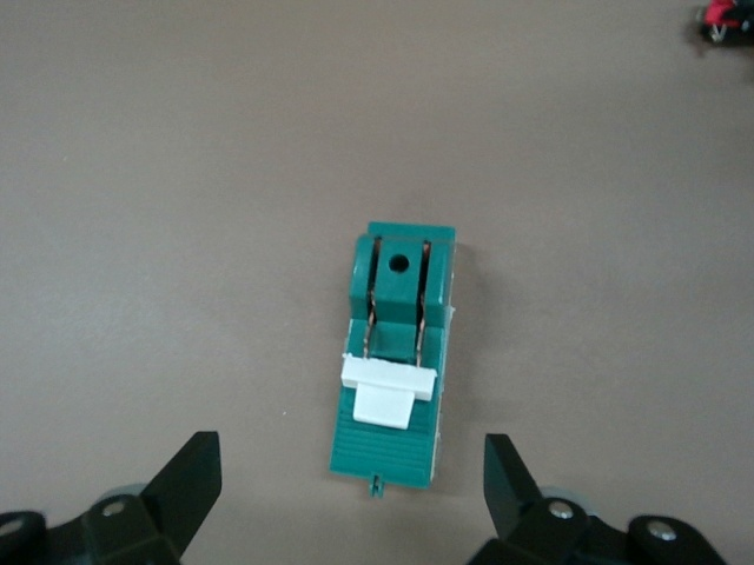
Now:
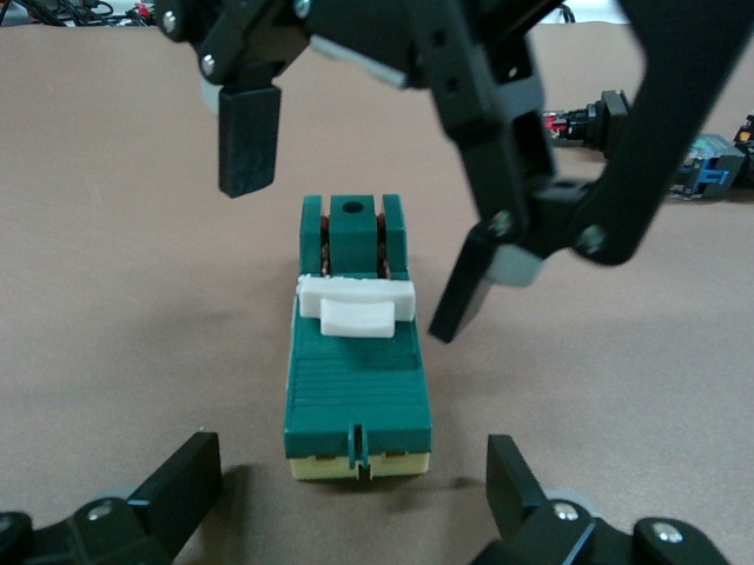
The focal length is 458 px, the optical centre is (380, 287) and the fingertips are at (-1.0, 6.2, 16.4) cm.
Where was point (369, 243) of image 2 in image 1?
[409, 310]
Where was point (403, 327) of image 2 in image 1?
[422, 403]
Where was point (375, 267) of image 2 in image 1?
[415, 321]
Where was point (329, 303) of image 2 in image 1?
[363, 388]
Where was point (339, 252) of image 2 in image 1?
[383, 311]
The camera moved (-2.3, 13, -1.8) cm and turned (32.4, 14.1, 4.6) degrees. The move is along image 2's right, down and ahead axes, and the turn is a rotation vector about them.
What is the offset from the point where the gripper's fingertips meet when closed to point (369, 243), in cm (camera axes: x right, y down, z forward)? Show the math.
Same point in image 1: (409, 310)
Lens distortion: small
Corrected for the turn = (409, 310) rotated by (-32.4, -14.1, -4.6) degrees = (300, 617)
Parallax in y = 617 - 243 = 374 px
Pixels from centre = 617 - 287 = 330 px
Depth = (focal length * move down - pixels from centre * move ahead) / parallax = (458 * 13 - 330 * (-1.8)) / 374 = (5954 - (-594)) / 374 = 6548 / 374 = 17.5 cm
Right of the camera = (x - centre x) * depth / focal length = (369 - 380) * 17.5 / 458 = -0.4 cm
Down from the camera = (y - centre y) * depth / focal length = (243 - 287) * 17.5 / 458 = -1.7 cm
Offset = (right, down, depth) - fingertips = (-0.4, -1.7, 17.5) - (-1.0, 6.2, 16.4) = (0.6, -7.9, 1.1) cm
Between the fingers? no
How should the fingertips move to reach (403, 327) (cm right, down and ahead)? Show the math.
Same point in image 1: (422, 403)
Lens distortion: small
Corrected for the turn = (422, 403) rotated by (-32.4, -14.1, -4.6) degrees = (326, 774)
Parallax in y = 774 - 327 = 447 px
Pixels from centre = 774 - 287 = 487 px
Depth = (focal length * move down - pixels from centre * move ahead) / parallax = (458 * 13 - 487 * (-1.8)) / 447 = (5954 - (-876.6)) / 447 = 6830.6 / 447 = 15.3 cm
Right of the camera = (x - centre x) * depth / focal length = (403 - 380) * 15.3 / 458 = 0.8 cm
Down from the camera = (y - centre y) * depth / focal length = (327 - 287) * 15.3 / 458 = 1.3 cm
Offset = (right, down, depth) - fingertips = (0.8, 1.3, 15.3) - (-1.0, 6.2, 16.4) = (1.8, -4.9, -1.1) cm
Between the fingers? no
